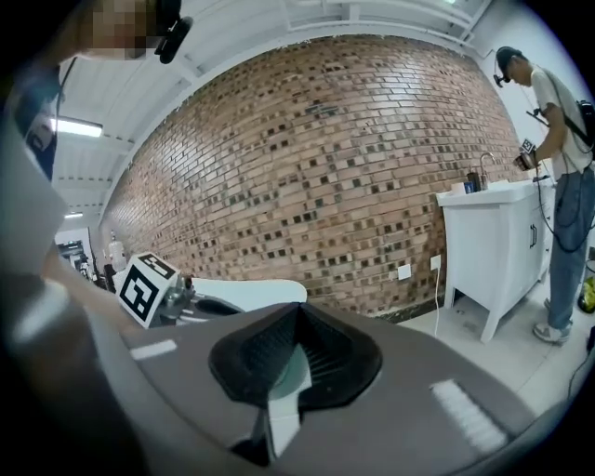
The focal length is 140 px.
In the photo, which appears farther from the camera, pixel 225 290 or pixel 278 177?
pixel 225 290

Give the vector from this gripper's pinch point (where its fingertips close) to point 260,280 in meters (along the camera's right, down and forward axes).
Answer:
(-0.276, 0.265, 0.831)

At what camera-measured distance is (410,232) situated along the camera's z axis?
0.733m

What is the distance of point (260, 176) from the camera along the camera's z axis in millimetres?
841

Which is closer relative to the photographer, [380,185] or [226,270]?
[380,185]

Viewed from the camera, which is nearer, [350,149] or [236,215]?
[350,149]

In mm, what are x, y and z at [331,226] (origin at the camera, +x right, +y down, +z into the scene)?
(176, -50, 811)

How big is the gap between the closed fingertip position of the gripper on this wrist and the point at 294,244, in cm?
75.6

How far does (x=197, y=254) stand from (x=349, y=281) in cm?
118.9

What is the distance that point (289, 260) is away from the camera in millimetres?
881

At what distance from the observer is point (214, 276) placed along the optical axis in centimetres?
101.4

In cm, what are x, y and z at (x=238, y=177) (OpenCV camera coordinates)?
(-42.5, -39.1, 86.8)

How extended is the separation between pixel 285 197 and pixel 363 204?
0.462m

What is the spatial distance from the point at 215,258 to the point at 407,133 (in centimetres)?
161.6

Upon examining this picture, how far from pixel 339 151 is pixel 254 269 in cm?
93.7

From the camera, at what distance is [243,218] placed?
899mm

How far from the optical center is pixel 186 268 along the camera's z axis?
1.073 metres

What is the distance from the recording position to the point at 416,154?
0.662 meters

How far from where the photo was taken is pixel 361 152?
2.371ft

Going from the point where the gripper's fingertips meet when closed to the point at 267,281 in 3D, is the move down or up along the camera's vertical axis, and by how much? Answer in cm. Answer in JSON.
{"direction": "down", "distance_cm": 26.4}

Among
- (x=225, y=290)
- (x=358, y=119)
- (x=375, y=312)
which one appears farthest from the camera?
(x=225, y=290)

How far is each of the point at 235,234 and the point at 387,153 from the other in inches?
43.52

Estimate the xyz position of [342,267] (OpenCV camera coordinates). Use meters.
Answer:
(0.252, 0.199, 0.830)

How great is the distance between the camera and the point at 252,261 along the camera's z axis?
92.9cm

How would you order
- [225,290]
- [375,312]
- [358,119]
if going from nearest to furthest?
[358,119], [375,312], [225,290]

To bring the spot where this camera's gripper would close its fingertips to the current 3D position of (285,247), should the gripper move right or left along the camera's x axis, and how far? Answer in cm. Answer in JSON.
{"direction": "left", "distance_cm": 9.0}

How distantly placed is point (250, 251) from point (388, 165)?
40.36 inches
